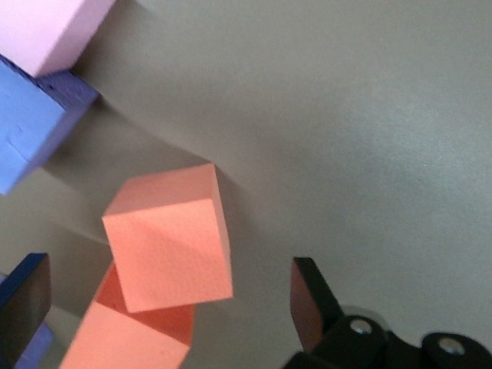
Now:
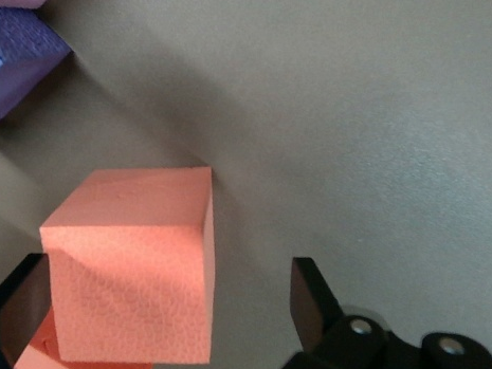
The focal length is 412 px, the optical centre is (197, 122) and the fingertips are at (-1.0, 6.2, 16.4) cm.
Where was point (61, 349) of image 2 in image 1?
[128, 304]
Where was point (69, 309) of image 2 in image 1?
[129, 273]
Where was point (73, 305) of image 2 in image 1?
[132, 269]
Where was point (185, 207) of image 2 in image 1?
[199, 191]
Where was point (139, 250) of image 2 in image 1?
[172, 223]
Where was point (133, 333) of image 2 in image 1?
[176, 283]
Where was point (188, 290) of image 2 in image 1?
[210, 246]
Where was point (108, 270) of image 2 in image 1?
[152, 240]
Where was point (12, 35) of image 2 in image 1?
[63, 90]
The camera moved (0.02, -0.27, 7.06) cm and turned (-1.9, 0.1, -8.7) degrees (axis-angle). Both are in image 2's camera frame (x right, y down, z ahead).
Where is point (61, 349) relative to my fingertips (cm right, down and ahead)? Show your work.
In image 1: (128, 304)
Lens distortion: small
With the camera's turn undone = (128, 304) rotated by (1.9, -0.1, 8.7) degrees = (103, 276)
Parallax in y = 276 - 349 = -73 px
Pixels from centre = 276 - 122 = 154 px
Depth = (focal length * move down - pixels from centre * move ahead) / parallax = (412 * (-0.27) - 154 * 7.06) / (-73) = (-111.24 - 1087.24) / (-73) = -1198.48 / (-73) = 16.4 cm
Right of the camera = (x - centre x) * depth / focal length = (61 - 197) * 16.4 / 412 = -5.4 cm
Down from the camera = (y - centre y) * depth / focal length = (349 - 122) * 16.4 / 412 = 9.0 cm
Offset = (right, down, depth) - fingertips = (-5.4, 9.0, 16.4) - (-1.0, 6.2, 16.4) = (-4.4, 2.8, 0.0) cm
Is that point where the fingertips would close? no
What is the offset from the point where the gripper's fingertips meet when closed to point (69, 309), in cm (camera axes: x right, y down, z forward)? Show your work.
In image 1: (129, 273)
Lens distortion: small
With the camera's turn undone = (129, 273) rotated by (1.9, -0.1, 8.7) degrees = (108, 246)
Parallax in y = 246 - 309 = -63 px
Pixels from centre = 246 - 122 = 124 px
Depth = (focal length * move down - pixels from centre * move ahead) / parallax = (412 * (-0.27) - 124 * 7.06) / (-63) = (-111.24 - 875.44) / (-63) = -986.68 / (-63) = 15.7 cm
Right of the camera = (x - centre x) * depth / focal length = (69 - 197) * 15.7 / 412 = -4.9 cm
Down from the camera = (y - centre y) * depth / focal length = (309 - 122) * 15.7 / 412 = 7.1 cm
Offset = (right, down, depth) - fingertips = (-4.9, 7.1, 15.7) - (-1.0, 6.2, 16.4) = (-3.9, 0.9, -0.7) cm
Is that point where the fingertips would close? maybe
